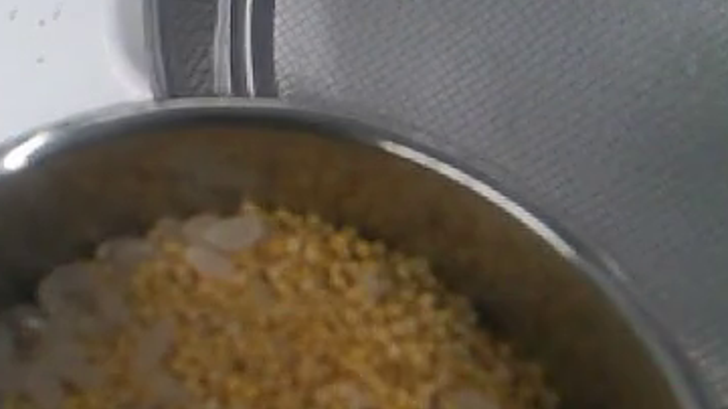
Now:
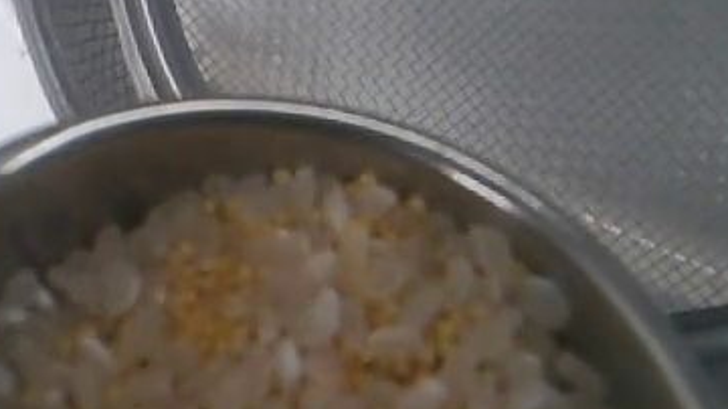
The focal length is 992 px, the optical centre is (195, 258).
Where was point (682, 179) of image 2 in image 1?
[724, 291]
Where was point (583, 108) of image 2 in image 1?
[638, 215]
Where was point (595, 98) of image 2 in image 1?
[650, 207]
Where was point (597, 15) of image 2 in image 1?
[661, 134]
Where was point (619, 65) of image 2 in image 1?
[676, 181]
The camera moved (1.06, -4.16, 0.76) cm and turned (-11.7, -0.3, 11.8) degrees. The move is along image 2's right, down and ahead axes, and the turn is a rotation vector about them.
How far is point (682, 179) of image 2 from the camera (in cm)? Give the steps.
Same point in image 1: (724, 291)
Lens distortion: small
With the camera's turn undone = (724, 291) rotated by (11.7, 0.3, -11.8) degrees = (719, -26)
Parallax in y = -26 - 179 = -205 px
Pixels from centre = -26 - 258 = -284 px
Depth = (focal length * move down - pixels from centre * move ahead) / parallax = (992 * (-4.16) - (-284) * 0.76) / (-205) = (-4126.72 - (-215.84)) / (-205) = -3910.88 / (-205) = 19.1 cm
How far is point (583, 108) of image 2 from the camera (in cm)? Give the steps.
Same point in image 1: (638, 215)
Lens distortion: small
With the camera's turn undone = (638, 215) rotated by (11.7, 0.3, -11.8) degrees = (622, -87)
Parallax in y = -87 - 108 = -195 px
Pixels from centre = -87 - 258 = -345 px
Depth = (focal length * move down - pixels from centre * move ahead) / parallax = (992 * (-4.16) - (-345) * 0.76) / (-195) = (-4126.72 - (-262.2)) / (-195) = -3864.52 / (-195) = 19.8 cm
